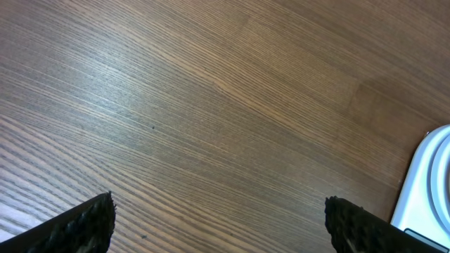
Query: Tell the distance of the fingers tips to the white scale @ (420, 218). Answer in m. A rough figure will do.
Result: 0.29 m
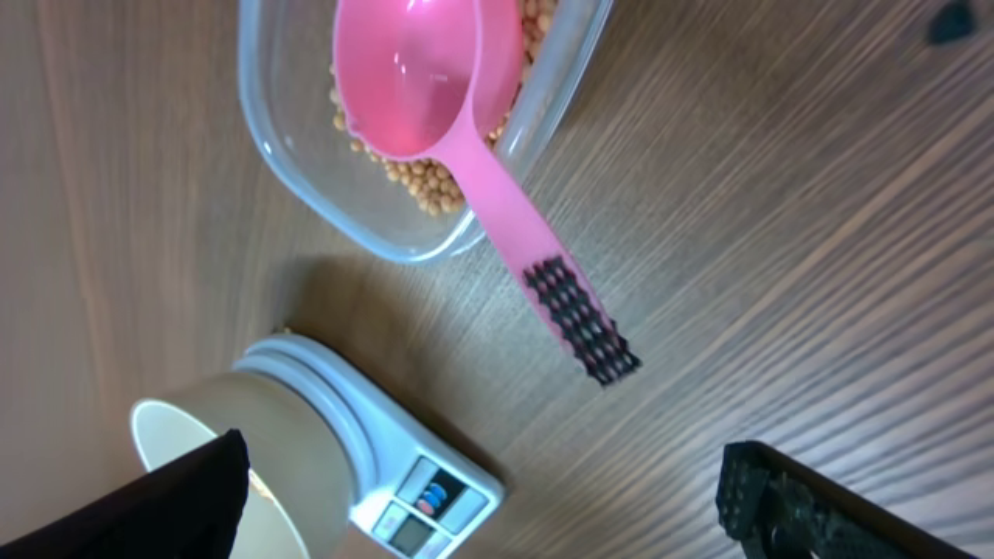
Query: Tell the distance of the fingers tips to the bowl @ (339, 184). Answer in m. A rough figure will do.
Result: 0.15 m
